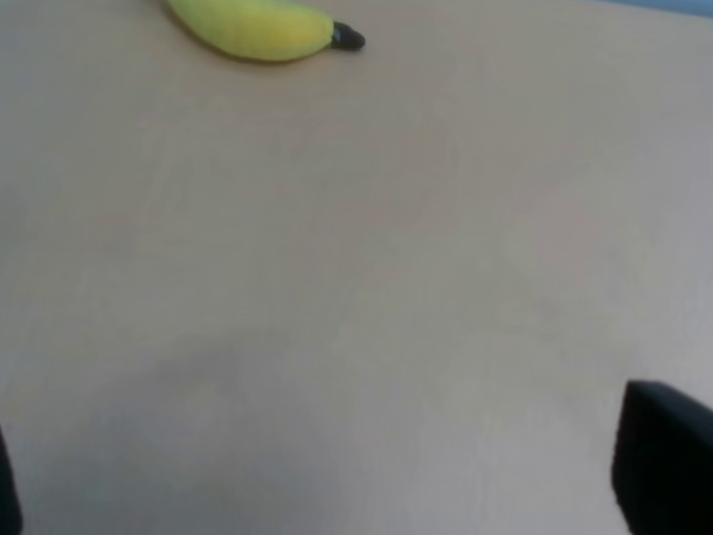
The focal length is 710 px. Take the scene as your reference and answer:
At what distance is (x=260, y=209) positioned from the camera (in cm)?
48.8

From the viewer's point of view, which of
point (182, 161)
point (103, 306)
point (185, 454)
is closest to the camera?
point (185, 454)

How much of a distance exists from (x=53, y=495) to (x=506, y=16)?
495 millimetres

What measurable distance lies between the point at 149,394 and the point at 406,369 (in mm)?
147

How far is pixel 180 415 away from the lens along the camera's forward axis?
40.0 cm

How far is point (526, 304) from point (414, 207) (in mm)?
103

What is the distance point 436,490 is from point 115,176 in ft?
1.006

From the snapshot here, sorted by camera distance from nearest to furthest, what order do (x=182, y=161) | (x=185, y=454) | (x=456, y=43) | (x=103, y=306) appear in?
(x=185, y=454) → (x=103, y=306) → (x=182, y=161) → (x=456, y=43)

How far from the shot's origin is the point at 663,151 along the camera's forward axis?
1.697ft

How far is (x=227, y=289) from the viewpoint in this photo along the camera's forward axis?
45.0 centimetres

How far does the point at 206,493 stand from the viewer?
0.374 metres

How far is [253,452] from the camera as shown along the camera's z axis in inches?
15.22

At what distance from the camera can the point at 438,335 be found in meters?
0.428

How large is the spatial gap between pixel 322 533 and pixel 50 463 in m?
0.150

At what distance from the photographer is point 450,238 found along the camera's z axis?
47.2 centimetres

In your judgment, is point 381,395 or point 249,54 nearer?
point 381,395

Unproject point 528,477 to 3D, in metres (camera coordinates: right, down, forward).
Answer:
(0.091, 0.111, 0.377)

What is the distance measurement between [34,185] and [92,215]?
53 millimetres

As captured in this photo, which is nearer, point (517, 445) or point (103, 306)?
point (517, 445)

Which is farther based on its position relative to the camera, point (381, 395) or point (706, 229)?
point (706, 229)

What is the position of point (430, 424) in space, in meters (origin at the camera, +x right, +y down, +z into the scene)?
(0.041, 0.087, 0.395)

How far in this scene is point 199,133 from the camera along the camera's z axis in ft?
1.744

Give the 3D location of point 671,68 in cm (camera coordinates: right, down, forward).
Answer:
(24.8, -15.7, 57.1)
